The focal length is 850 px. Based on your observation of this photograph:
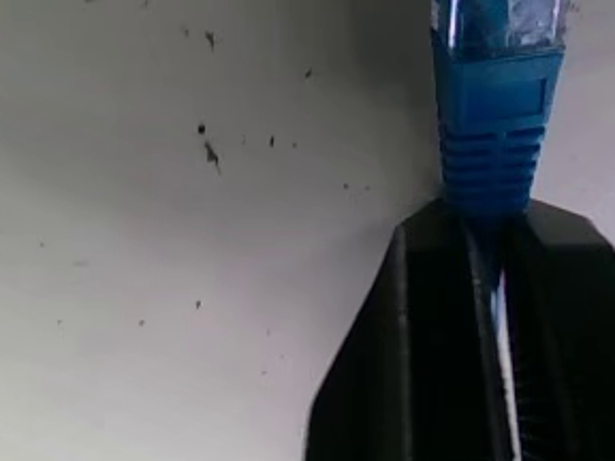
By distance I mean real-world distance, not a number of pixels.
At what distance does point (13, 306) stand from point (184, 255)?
0.021 meters

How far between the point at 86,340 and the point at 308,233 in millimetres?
31

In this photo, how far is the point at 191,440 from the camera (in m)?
0.124

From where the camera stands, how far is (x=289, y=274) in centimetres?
10.6

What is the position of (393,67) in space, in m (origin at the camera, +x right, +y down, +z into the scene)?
(0.009, -0.017, 0.088)

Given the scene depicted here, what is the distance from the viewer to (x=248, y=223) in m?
0.099

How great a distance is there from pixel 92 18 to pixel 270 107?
0.066ft

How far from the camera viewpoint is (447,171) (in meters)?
0.088

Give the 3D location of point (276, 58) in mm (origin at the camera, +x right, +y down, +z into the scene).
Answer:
(-3, -17, 85)

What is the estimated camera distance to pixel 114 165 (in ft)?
0.297

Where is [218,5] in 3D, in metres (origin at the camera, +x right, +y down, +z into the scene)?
(-0.008, -0.022, 0.080)

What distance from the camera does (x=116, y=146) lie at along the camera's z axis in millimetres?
89

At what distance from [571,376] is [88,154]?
53mm

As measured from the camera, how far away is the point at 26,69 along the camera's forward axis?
81 mm

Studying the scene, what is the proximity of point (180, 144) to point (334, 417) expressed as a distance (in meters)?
0.036

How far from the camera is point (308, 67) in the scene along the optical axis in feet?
0.283

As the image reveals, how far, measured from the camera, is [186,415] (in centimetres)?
12.0

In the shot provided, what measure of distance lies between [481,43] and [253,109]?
0.027 m
